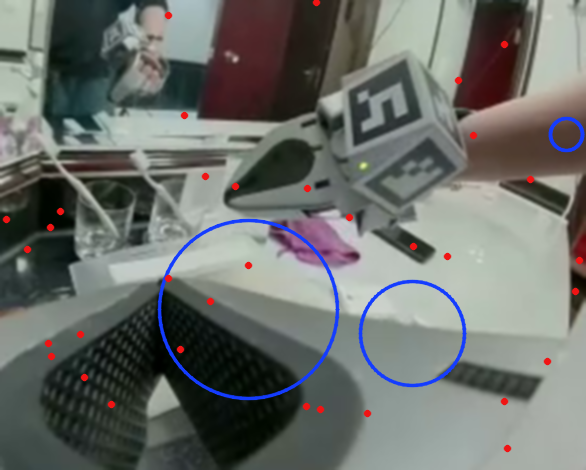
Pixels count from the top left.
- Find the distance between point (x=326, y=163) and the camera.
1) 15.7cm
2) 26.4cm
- 2) 26.4cm
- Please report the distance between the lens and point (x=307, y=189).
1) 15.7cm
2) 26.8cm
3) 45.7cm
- 2) 26.8cm
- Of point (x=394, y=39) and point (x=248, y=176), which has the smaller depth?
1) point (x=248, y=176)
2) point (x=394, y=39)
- 1) point (x=248, y=176)
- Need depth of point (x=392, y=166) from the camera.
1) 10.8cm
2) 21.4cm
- 2) 21.4cm
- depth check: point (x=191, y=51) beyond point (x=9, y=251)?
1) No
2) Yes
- 2) Yes
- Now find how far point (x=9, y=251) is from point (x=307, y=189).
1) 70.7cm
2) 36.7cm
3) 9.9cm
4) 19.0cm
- 2) 36.7cm
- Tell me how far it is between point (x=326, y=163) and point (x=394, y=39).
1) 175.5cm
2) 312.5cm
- 1) 175.5cm
